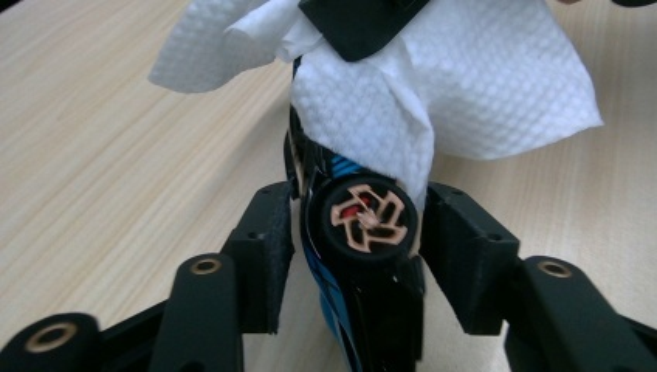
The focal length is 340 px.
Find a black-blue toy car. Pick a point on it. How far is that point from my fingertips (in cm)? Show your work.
Where the fingertips would meet: at (359, 205), depth: about 11.2 cm
Black-blue toy car: at (357, 256), depth: about 6.7 cm
Ahead = object depth - fingertip depth = 6.7 - 11.2 = -4.5 cm
Right of the fingertips: about -0.5 cm
Down from the fingertips: about 0.8 cm
Straight-line distance = sqrt(ahead^2 + right^2 + down^2) = sqrt((-4.5)^2 + (-0.5)^2 + 0.8^2) = 4.6 cm
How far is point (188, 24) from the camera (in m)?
0.089
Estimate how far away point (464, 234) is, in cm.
7.6
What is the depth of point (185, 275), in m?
0.063
